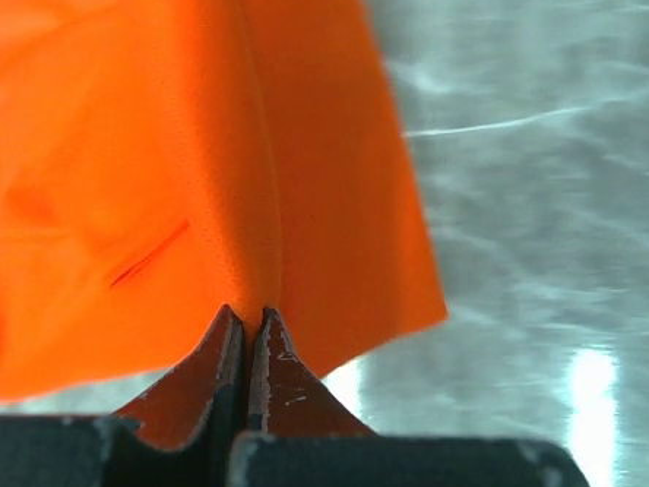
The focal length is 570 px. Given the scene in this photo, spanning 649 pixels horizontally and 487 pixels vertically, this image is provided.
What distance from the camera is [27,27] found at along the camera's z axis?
0.278 meters

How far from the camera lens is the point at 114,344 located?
263 mm

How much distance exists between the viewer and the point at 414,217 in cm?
24.1

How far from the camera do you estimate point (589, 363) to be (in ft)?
0.747

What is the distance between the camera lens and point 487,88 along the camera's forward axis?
0.243 meters

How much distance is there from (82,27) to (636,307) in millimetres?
273

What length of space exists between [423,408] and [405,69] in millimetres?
144

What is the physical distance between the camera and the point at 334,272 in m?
0.225

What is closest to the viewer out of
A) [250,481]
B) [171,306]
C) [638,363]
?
[250,481]

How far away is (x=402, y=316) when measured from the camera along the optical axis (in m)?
0.236

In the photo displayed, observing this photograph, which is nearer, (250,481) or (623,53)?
(250,481)

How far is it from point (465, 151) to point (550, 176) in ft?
0.113

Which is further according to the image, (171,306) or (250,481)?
(171,306)

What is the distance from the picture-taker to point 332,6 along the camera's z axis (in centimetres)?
24.5

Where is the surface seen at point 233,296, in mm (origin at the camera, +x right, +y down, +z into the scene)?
(-23, 13, 140)

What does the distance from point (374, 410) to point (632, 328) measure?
4.12 inches

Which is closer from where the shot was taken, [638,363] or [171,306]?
[638,363]

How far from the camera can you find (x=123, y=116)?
0.265 m

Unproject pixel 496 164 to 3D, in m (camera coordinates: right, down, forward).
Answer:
(0.070, -0.032, 0.240)

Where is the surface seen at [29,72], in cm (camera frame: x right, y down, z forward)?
(-14.8, -8.6, 27.7)

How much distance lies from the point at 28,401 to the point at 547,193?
263 millimetres

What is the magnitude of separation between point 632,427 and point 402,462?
228mm

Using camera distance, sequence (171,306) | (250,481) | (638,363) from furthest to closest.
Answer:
1. (171,306)
2. (638,363)
3. (250,481)
